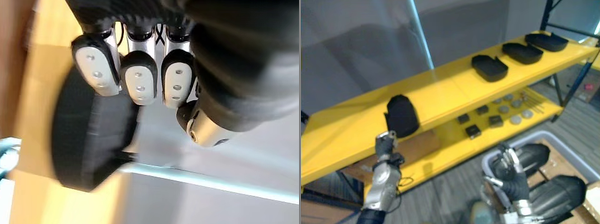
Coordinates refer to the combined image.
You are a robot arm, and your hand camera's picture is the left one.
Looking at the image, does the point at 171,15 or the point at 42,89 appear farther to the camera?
the point at 42,89

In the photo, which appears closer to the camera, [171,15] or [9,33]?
[171,15]

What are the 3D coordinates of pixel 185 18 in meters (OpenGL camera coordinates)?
(0.015, 0.038, -0.075)

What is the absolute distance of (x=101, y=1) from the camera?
0.250ft

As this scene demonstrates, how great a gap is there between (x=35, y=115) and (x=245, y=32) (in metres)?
0.230

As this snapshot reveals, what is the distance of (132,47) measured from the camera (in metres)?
0.110

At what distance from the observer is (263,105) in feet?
0.205

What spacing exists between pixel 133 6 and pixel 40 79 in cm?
17.5

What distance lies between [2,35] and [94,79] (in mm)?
385

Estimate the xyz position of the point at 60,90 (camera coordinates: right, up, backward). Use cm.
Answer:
(-8.5, 2.0, -18.8)

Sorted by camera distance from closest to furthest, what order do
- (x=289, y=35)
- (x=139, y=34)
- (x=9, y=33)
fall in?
(x=289, y=35), (x=139, y=34), (x=9, y=33)

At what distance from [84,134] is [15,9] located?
35.6cm

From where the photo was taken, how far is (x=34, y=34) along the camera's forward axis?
0.237 meters

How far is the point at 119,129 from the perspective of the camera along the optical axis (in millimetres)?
320

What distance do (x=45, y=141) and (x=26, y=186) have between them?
5.8 cm

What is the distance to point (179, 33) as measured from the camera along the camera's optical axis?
10.4cm

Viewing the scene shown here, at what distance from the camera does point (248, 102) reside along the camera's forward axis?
0.206 feet

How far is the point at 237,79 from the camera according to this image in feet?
0.187

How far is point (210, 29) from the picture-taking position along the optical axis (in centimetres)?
5.9

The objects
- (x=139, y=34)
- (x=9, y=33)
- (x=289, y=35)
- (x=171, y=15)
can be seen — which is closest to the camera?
(x=289, y=35)

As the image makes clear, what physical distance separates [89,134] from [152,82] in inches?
4.01

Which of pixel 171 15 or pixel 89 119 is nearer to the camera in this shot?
pixel 171 15

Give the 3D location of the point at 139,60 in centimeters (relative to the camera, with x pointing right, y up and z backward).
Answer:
(-0.5, 2.8, -10.2)
